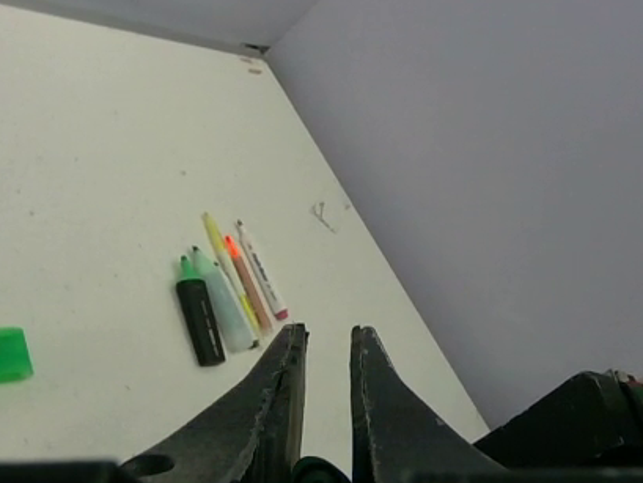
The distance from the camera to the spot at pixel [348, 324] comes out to 685mm.
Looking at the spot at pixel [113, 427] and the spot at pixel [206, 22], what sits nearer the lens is the spot at pixel [113, 427].
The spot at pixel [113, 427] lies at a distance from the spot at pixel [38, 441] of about 51mm.
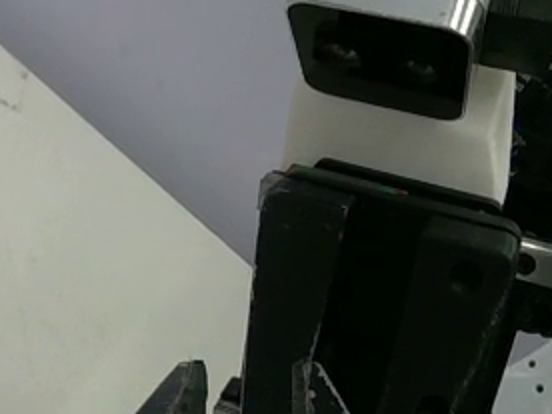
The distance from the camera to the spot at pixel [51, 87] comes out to 856mm.
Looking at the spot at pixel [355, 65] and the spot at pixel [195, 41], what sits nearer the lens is the spot at pixel [355, 65].
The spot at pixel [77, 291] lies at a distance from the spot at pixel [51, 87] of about 348mm.
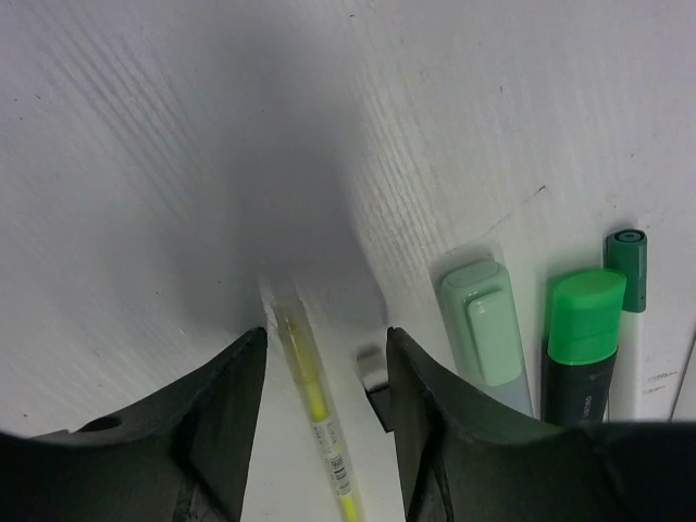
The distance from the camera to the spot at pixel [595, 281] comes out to 150mm.
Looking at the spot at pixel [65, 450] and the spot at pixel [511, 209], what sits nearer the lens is the spot at pixel [65, 450].
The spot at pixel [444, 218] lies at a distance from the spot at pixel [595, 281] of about 61mm.
